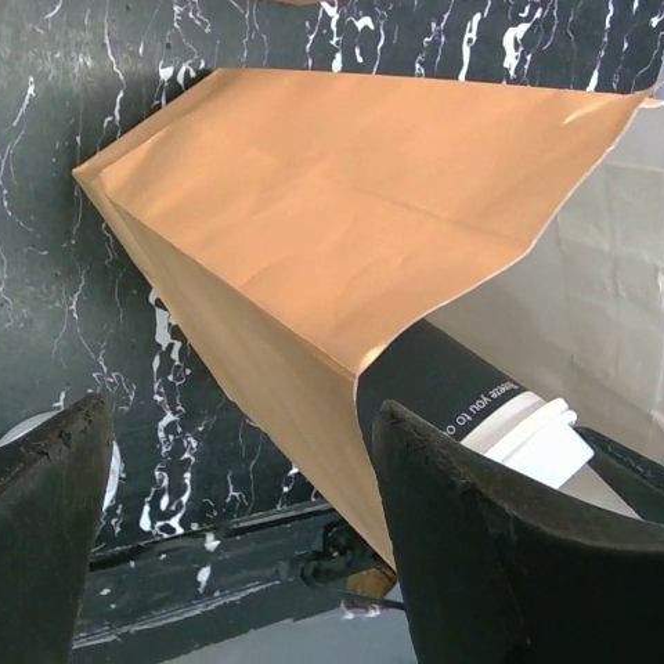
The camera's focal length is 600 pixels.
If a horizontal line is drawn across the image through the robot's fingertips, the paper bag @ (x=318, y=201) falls above it.
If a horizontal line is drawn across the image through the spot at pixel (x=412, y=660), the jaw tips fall above it.
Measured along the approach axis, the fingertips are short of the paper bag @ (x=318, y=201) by 7 cm.
